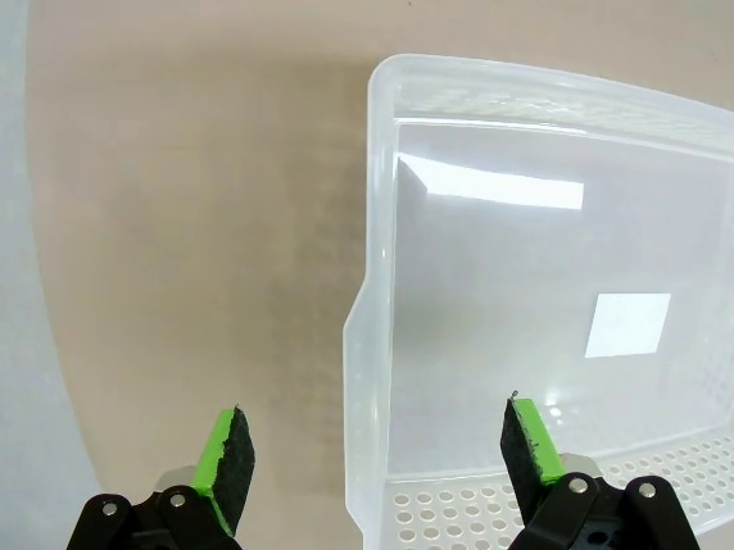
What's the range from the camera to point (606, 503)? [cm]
Approx. 9.0 cm.
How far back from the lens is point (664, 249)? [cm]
Approx. 20.4 cm.
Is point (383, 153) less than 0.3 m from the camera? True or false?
True.
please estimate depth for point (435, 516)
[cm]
Approx. 21.4 cm.
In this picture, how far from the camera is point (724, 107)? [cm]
Approx. 18.2 cm.
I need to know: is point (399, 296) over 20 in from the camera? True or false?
False.
